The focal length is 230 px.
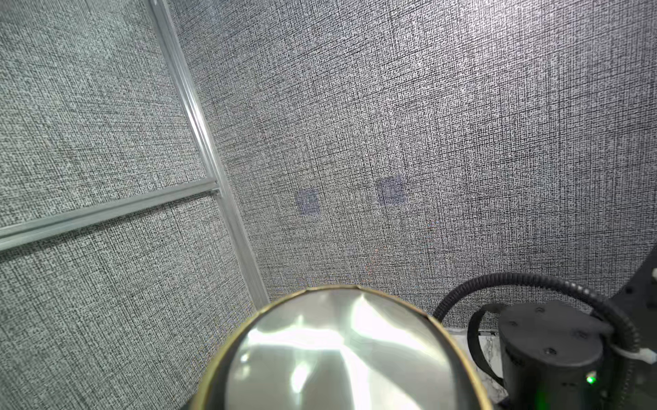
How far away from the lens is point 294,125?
58.9cm

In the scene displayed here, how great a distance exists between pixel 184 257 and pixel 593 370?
716 mm

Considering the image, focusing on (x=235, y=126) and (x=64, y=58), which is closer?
(x=64, y=58)

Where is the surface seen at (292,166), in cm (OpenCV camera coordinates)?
(-11.7, -10.7, 62.4)

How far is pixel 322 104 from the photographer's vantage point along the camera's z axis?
0.552 m

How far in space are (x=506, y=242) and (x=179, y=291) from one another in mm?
788

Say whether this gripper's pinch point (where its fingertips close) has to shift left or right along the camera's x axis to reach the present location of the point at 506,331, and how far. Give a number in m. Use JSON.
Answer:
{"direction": "right", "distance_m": 0.126}

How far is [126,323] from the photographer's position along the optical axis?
47.1 cm

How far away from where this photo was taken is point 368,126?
1.756ft

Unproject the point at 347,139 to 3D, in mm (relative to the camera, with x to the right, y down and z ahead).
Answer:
(29, -157, 558)

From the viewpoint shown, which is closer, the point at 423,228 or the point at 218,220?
the point at 423,228

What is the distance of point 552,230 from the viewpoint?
0.484 m

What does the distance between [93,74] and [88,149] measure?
0.153 metres

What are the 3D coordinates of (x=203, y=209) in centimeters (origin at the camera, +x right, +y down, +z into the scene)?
(-38.1, 0.2, 66.0)

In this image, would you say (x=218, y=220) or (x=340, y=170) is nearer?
(x=340, y=170)

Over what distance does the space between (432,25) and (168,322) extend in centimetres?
83.3

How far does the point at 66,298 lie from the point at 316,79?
624 millimetres

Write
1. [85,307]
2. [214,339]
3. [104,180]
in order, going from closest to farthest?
[85,307] < [104,180] < [214,339]

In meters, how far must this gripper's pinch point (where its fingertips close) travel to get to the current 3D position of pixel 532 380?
0.161

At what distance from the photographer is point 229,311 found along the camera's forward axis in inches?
27.33

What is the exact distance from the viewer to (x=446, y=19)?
1.437ft

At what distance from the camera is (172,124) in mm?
613

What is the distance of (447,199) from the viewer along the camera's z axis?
52.8cm

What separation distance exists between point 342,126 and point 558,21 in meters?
0.417

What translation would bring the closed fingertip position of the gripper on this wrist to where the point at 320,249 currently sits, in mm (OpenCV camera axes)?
(-43, 62, 576)

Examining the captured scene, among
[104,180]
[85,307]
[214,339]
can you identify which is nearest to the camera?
[85,307]

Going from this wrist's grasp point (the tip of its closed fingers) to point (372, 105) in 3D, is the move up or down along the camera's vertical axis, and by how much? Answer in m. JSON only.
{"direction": "up", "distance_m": 0.271}
